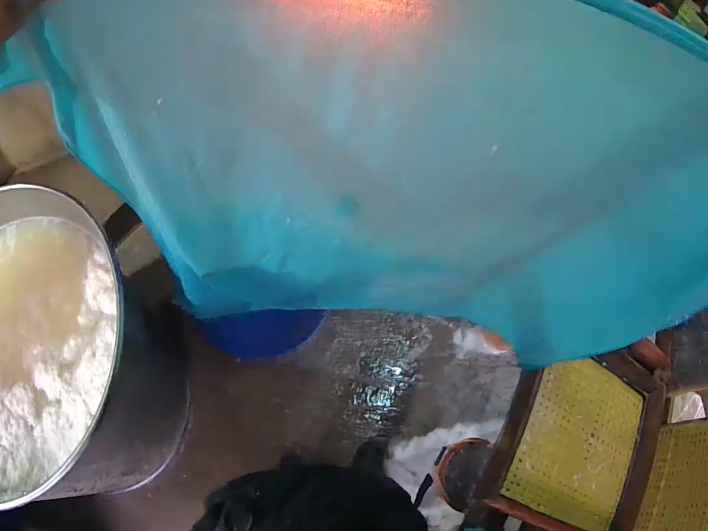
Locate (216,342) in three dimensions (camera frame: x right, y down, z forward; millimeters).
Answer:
(-525, 295, 1448)

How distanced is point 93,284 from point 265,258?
498 mm

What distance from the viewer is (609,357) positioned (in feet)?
3.227

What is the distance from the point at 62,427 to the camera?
63.1cm

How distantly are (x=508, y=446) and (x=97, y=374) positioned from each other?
0.913 m

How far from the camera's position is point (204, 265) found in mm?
618

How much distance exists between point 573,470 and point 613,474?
16.1 cm

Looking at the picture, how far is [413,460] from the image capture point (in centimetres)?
140.5

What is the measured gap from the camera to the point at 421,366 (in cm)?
158.7

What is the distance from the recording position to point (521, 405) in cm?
82.4

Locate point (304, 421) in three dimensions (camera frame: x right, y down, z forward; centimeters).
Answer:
(-17.6, 57.2, 138.4)

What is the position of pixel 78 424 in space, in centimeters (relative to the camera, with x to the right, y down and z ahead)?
(-56.9, 33.2, 64.1)

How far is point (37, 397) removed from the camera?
2.110ft

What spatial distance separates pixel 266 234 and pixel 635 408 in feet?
3.725

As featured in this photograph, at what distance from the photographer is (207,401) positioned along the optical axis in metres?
1.353

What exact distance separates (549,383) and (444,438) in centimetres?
69.8

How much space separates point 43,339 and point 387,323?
51.22 inches

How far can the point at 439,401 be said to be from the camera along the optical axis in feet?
5.099
